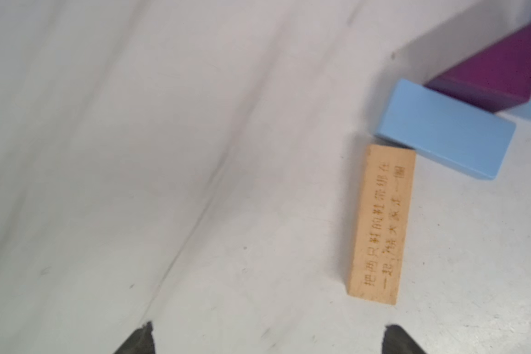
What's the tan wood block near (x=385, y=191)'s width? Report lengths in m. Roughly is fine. Maybe 0.02 m.
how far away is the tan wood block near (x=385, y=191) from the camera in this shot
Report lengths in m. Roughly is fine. Estimated at 0.15 m.
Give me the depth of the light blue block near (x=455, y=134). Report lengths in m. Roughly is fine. Somewhere near 0.15 m.
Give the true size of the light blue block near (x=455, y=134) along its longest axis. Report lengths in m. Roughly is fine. I make the light blue block near (x=455, y=134) about 0.06 m.
